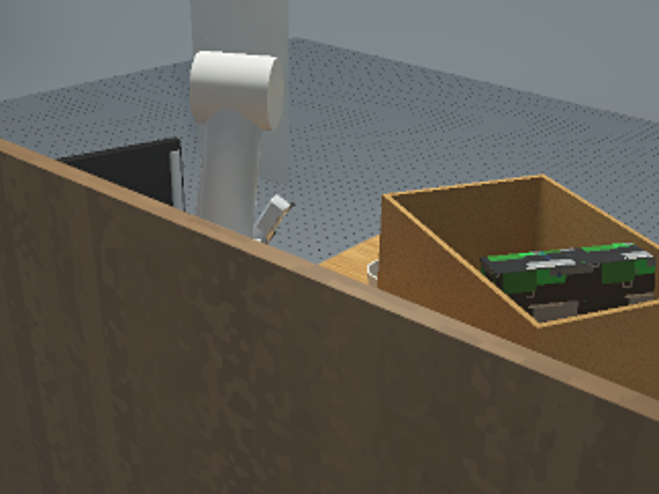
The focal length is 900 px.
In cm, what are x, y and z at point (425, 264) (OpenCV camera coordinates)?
(12.0, 2.2, 112.6)

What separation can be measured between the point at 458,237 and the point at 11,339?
62.0 centimetres

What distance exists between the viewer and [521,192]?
1.300m

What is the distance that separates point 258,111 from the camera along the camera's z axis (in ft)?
3.507

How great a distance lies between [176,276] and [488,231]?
0.666 metres

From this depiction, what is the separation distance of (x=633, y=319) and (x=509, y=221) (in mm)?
384

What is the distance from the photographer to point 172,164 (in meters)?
2.378

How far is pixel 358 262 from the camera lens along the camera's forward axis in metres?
1.533

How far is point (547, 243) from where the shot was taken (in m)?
1.309

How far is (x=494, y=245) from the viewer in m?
1.322

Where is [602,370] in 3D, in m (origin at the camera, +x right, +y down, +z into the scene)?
(0.302, 0.135, 0.968)

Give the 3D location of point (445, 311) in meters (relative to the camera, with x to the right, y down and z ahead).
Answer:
(0.142, 0.078, 1.090)

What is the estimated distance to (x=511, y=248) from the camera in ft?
4.381

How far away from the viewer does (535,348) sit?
914 mm

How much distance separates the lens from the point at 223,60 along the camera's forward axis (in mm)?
1078
